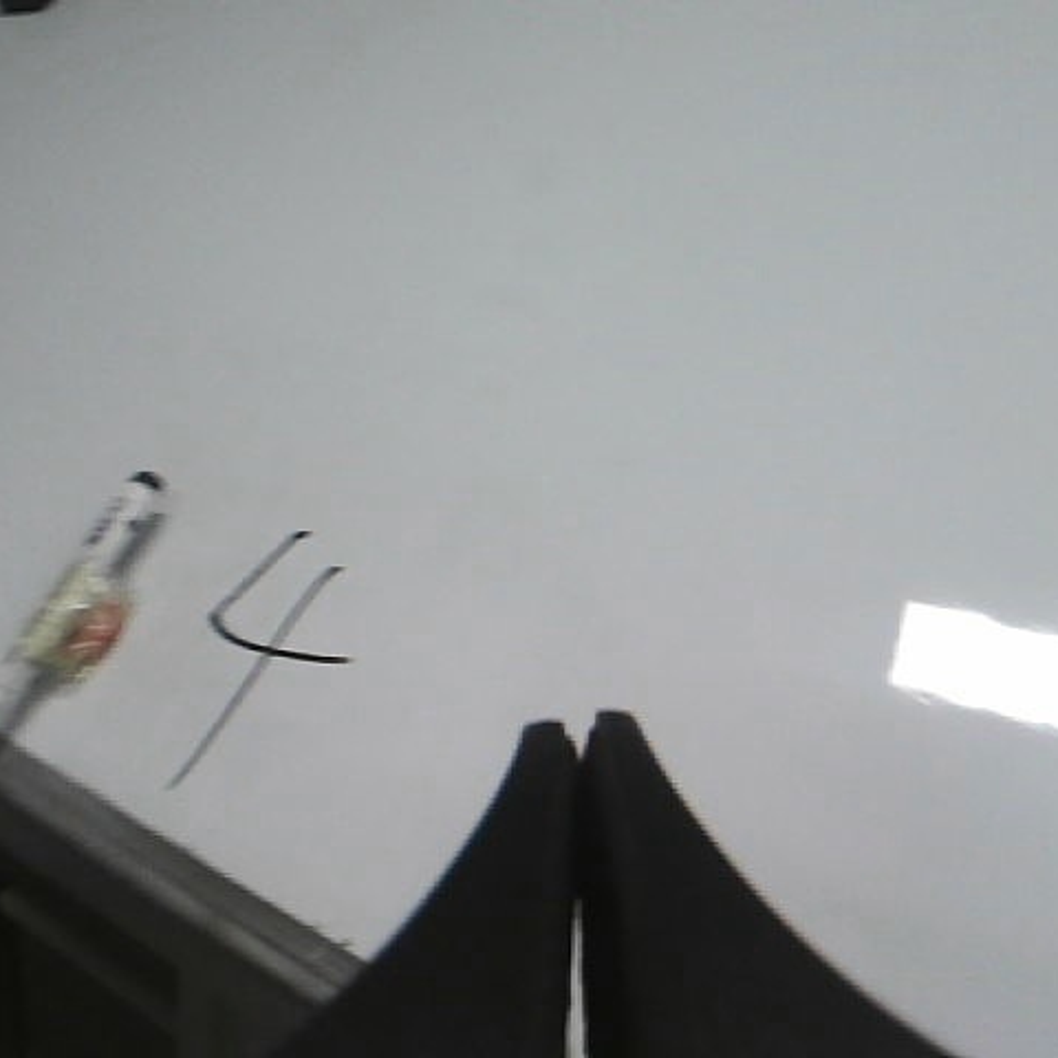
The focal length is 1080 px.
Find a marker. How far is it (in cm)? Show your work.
Location: (71, 633)
Endpoints: (0, 737), (165, 494)
Size in the image = √((165 - 0)² + (737 - 494)²) = 294 px
Physical size ≈ 12.2 cm
Depth = focal length · physical size / size in the image = 1080 · 12.2 / 294 = 44.8 cm
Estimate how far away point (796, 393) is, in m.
0.43
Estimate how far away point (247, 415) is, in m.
0.52
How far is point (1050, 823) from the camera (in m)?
0.33
